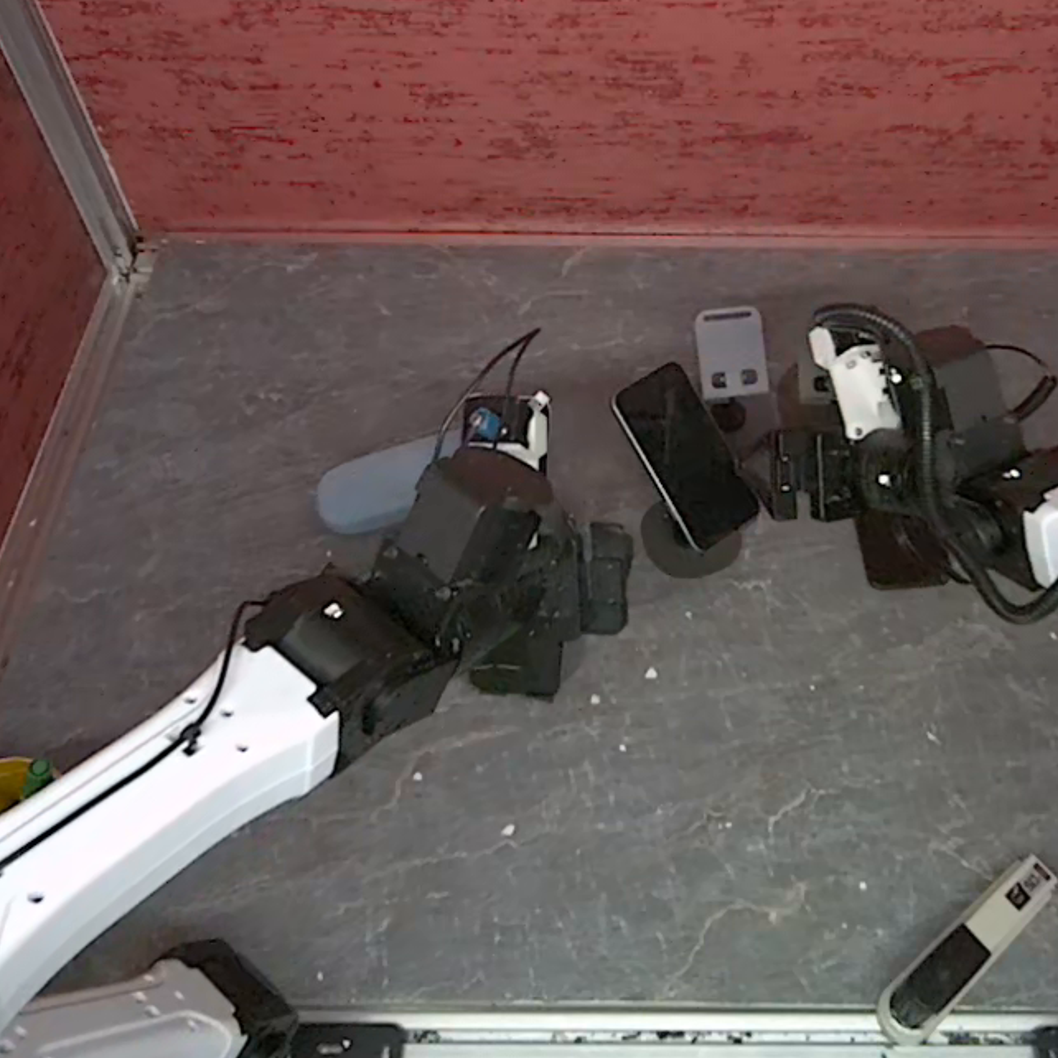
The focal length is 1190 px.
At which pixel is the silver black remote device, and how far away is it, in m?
(920, 1006), 0.741 m
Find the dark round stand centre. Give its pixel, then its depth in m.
(671, 547), 0.980 m
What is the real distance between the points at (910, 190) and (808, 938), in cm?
70.7
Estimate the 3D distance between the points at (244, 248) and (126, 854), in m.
0.853
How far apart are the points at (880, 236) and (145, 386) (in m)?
0.754
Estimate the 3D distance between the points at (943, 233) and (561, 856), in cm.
74.4
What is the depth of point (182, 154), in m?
1.184
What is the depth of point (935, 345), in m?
0.742
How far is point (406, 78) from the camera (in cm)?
110.7
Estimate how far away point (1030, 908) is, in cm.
80.1
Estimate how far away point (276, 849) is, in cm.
85.4
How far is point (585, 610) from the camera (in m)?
0.734
